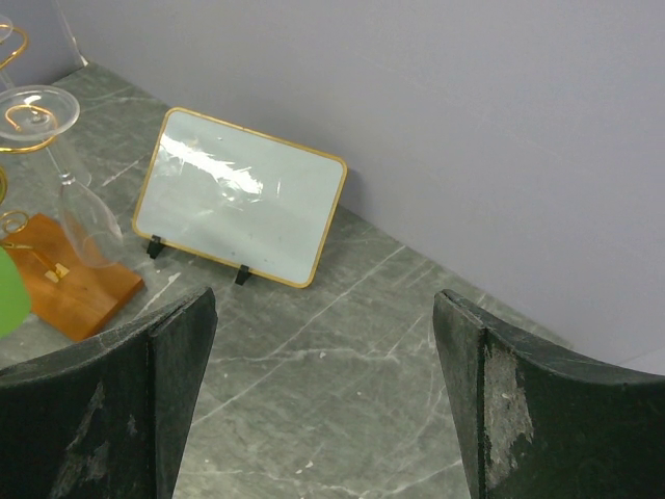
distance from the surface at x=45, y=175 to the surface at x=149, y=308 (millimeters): 277
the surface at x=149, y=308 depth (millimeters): 606
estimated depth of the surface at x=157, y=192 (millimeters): 637
